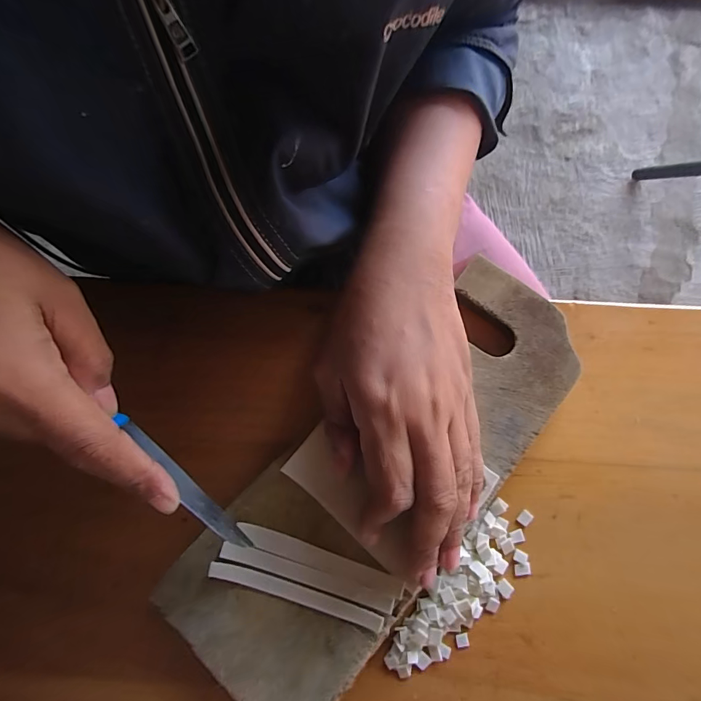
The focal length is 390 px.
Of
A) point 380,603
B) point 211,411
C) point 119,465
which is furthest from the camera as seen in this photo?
point 211,411

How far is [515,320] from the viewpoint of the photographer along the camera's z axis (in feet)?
0.754

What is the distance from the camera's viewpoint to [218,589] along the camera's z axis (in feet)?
0.656

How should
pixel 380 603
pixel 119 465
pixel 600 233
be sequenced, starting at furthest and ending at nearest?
1. pixel 600 233
2. pixel 380 603
3. pixel 119 465

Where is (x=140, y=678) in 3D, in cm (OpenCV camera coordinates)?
(-11.2, 17.5, 20.6)

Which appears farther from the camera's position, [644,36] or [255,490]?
[644,36]

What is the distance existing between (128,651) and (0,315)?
0.190 m

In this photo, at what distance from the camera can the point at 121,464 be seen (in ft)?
0.507

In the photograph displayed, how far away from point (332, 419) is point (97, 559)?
158 mm

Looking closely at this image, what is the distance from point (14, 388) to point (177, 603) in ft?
0.449

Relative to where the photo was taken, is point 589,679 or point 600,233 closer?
point 589,679

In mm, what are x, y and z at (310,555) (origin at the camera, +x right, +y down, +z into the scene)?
(-21, 109, 204)

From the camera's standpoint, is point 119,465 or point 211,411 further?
point 211,411

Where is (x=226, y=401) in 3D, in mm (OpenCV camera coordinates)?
(-75, 31, 233)

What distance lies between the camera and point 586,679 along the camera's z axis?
200mm

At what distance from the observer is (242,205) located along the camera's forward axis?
0.549 feet

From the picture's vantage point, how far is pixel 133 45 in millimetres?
152

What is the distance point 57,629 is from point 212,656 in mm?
92

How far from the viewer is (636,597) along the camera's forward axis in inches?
8.18

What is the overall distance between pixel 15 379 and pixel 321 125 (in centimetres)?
15.3

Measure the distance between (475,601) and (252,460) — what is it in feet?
0.472

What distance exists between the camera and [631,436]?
0.749 ft

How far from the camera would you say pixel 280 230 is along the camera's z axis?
0.572 ft
